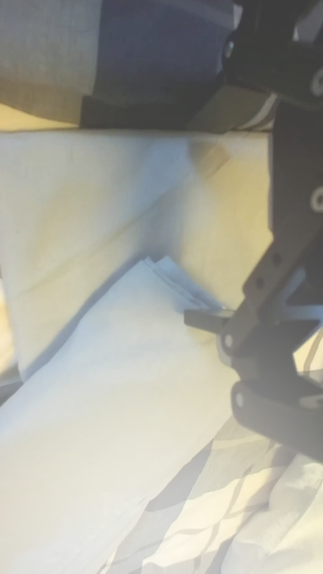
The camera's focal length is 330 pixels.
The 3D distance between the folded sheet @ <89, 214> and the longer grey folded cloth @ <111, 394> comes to 105 millimeters.
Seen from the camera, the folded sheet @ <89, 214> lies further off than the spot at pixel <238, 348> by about 55 millimeters.
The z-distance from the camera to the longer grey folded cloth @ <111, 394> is 195 millimeters.
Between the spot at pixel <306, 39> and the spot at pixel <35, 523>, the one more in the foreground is the spot at pixel <306, 39>.
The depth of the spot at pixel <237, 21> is 151 millimeters.
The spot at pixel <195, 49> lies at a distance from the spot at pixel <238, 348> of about 133 millimeters.
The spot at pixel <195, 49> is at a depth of 148 millimeters.
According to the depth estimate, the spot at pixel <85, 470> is 230 millimeters from the camera.
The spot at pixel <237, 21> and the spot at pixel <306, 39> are 46 millimeters apart.
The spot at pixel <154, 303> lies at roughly 177 millimeters from the camera.
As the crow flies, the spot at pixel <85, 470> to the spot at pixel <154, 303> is 139 millimeters.
